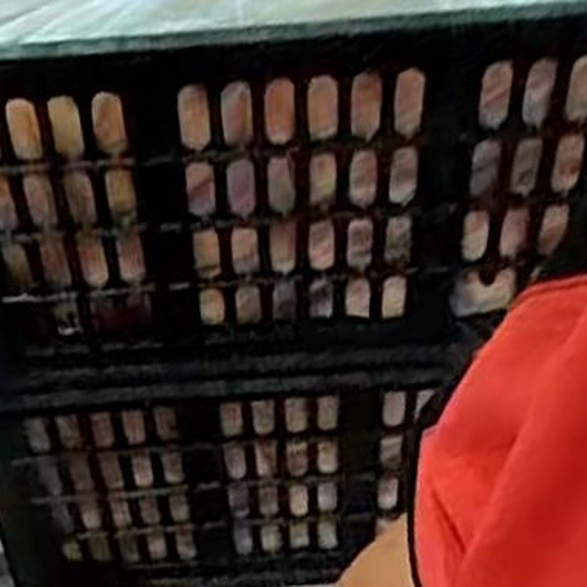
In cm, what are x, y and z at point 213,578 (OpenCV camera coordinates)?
(-7.5, 26.7, 108.5)

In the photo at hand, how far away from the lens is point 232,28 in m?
0.691

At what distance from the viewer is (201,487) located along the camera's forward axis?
1001 millimetres

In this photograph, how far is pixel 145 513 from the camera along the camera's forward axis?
1018mm

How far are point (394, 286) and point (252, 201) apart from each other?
0.132m

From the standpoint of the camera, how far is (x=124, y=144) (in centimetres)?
73.9

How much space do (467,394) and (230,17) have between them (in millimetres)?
435

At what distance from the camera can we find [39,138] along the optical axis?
28.79 inches

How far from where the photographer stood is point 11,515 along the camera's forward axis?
1001 millimetres

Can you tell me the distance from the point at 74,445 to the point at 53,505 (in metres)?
0.096

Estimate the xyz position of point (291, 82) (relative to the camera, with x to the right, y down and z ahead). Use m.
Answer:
(-0.002, -0.124, 0.705)

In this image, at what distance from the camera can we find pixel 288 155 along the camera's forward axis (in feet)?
2.469

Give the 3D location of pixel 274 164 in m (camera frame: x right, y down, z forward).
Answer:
(-0.013, -0.082, 0.758)

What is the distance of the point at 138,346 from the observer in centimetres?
86.2

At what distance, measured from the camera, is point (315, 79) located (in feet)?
2.322

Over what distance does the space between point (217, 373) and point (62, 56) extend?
28.8cm
